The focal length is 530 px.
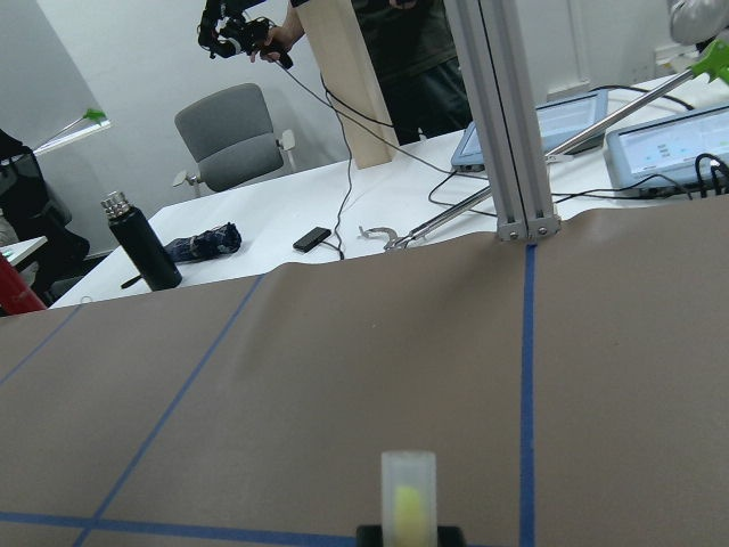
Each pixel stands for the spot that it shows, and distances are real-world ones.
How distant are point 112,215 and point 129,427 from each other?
0.577 meters

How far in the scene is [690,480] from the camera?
0.340 m

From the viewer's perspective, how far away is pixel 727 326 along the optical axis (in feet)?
1.396

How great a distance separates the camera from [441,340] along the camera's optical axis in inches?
21.14

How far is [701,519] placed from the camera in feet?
1.046

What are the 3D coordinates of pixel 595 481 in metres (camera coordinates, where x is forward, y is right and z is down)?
(0.361, 0.159, 0.145)

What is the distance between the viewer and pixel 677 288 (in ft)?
1.569

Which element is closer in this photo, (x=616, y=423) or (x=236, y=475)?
(x=616, y=423)

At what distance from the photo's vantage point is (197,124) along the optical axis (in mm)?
2567

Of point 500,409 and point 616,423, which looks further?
point 500,409

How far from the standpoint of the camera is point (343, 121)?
4.123 feet

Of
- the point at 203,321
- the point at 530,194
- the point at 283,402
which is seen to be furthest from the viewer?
the point at 203,321

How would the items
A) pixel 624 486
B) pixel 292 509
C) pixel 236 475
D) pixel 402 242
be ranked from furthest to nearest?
pixel 402 242, pixel 236 475, pixel 292 509, pixel 624 486

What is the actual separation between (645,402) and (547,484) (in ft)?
0.331

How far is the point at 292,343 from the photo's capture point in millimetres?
626

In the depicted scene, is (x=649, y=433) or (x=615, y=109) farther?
(x=615, y=109)

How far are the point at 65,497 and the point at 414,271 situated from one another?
0.456 m

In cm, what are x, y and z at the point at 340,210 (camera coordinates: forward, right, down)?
(116.2, -5.5, -13.6)

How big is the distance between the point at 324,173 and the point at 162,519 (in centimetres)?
104.3

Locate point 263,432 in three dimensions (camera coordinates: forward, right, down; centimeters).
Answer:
(51.9, -10.0, 15.9)

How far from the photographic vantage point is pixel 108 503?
0.516 m

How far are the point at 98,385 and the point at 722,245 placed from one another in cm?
75.5

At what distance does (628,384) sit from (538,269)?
0.184 m
